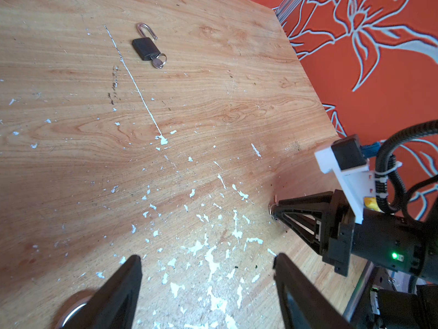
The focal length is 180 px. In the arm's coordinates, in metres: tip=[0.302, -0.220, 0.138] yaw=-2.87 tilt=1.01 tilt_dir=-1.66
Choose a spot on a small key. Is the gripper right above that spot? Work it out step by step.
Small key: pixel (158, 62)
Going straight down, the gripper lands at: (144, 259)
Gap right in the image ≈ -0.018 m (measured parallel to the ground, though from here the point appears right of the landing spot)
Gap up in the image ≈ 0.252 m
Image right, in the arm's axes = (cos(yaw), sin(yaw)) = (cos(-2.87), sin(-2.87)) = (-0.963, -0.268)
Image up, in the arm's axes = (-sin(yaw), cos(yaw)) = (0.268, -0.963)
Move = gap right · image right + gap up · image up = -0.018 · (-0.963, -0.268) + 0.252 · (0.268, -0.963) = (0.085, -0.238) m
Target = tip + move = (0.302, -0.220) + (0.085, -0.238) = (0.387, -0.458) m
Distance to move = √(0.085² + (-0.238)²) = 0.253 m
Lined up (within 0.02 m)? 0.253 ≥ 0.02, so no
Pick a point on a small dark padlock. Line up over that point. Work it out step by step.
Small dark padlock: pixel (146, 48)
Going straight down, the gripper lands at: (144, 259)
Gap right in the image ≈ -0.040 m
Gap up in the image ≈ 0.260 m
Image right, in the arm's axes = (cos(yaw), sin(yaw)) = (cos(-2.87), sin(-2.87)) = (-0.963, -0.268)
Image up, in the arm's axes = (-sin(yaw), cos(yaw)) = (0.268, -0.963)
Move = gap right · image right + gap up · image up = -0.040 · (-0.963, -0.268) + 0.260 · (0.268, -0.963) = (0.108, -0.240) m
Target = tip + move = (0.302, -0.220) + (0.108, -0.240) = (0.410, -0.460) m
Distance to move = √(0.108² + (-0.240)²) = 0.263 m
Lined up before moving (within 0.02 m)? 0.263 ≥ 0.02, so no
